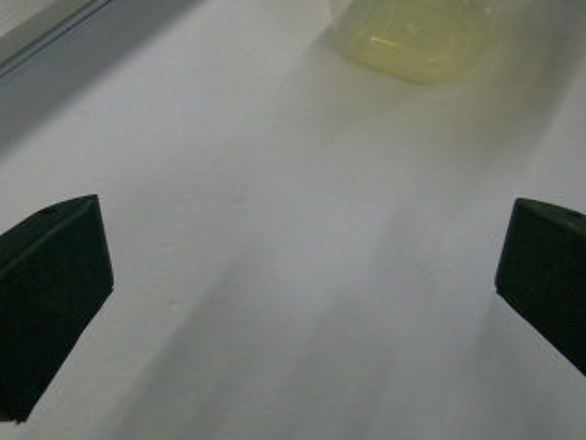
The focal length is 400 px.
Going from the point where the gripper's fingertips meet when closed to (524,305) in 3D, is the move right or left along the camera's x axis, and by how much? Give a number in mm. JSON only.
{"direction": "right", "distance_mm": 39}

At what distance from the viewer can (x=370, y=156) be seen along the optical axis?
0.515ft

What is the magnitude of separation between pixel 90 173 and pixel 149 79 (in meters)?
0.05

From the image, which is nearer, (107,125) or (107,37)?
(107,125)

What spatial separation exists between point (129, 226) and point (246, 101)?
0.07 metres

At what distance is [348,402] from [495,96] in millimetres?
139

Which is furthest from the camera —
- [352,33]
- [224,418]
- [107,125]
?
[352,33]

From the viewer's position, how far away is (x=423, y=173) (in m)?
0.15

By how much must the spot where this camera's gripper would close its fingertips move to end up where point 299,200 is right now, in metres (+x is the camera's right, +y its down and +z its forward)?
(-0.003, -0.009, 0.036)

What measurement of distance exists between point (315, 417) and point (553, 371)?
7.1cm

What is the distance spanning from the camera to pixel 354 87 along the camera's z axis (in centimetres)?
17.5

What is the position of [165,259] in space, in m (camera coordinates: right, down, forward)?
(-0.044, 0.014, 0.137)

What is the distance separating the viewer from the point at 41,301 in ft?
0.21

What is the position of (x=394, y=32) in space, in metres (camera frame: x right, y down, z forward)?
(0.049, -0.090, 0.192)

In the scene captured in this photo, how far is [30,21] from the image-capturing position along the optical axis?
179mm

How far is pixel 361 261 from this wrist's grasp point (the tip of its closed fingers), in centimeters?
3.2

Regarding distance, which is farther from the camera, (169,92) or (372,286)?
(169,92)

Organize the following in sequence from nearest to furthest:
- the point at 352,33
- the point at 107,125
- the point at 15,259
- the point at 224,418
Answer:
the point at 15,259 < the point at 224,418 < the point at 107,125 < the point at 352,33

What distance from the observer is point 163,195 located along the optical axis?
0.15 metres

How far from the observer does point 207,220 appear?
5.65 inches

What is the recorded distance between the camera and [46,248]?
6.8cm

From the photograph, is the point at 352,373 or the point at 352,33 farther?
the point at 352,33

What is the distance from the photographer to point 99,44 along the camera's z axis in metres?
0.19

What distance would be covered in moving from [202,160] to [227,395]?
0.09 meters

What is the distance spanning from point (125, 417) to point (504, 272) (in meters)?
0.11

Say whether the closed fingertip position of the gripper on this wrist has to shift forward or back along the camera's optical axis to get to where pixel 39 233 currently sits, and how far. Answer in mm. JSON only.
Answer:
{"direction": "back", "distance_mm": 43}

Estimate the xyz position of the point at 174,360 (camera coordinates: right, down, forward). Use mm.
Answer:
(-36, 43, 120)
